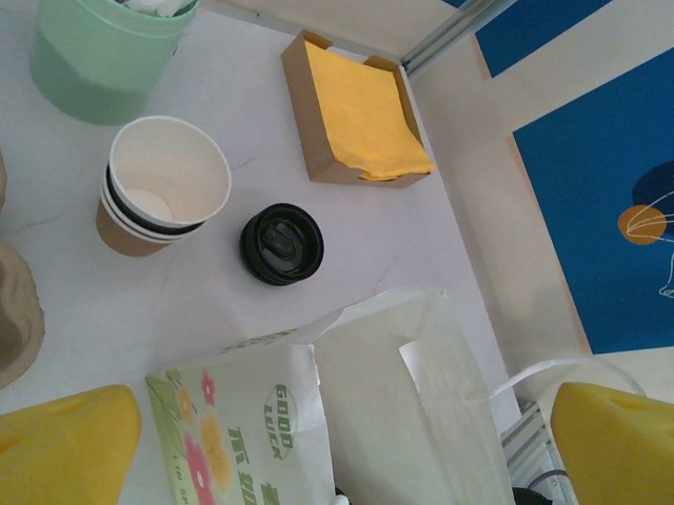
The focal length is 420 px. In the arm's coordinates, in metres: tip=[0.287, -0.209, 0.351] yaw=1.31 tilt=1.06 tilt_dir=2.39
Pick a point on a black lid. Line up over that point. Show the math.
Black lid: pixel (281, 239)
Where the gripper would land: (80, 430)
Gap right in the picture ~ 0.153 m
Gap up in the picture ~ 0.203 m
Picture right, in the arm's axes = (cos(yaw), sin(yaw)) = (cos(1.31), sin(1.31)) = (0.258, 0.966)
Picture up, in the arm's axes = (-sin(yaw), cos(yaw)) = (-0.966, 0.258)
Move = gap right * picture right + gap up * picture up = 0.153 * (0.258, 0.966) + 0.203 * (-0.966, 0.258) = (-0.157, 0.200) m
Goal = tip + move = (0.287, -0.209) + (-0.157, 0.200) = (0.130, -0.009) m
Length of the move = sqrt((-0.157)**2 + 0.200**2) = 0.254 m
Lined up to begin with (within 0.02 m)? 0.254 >= 0.02, so no
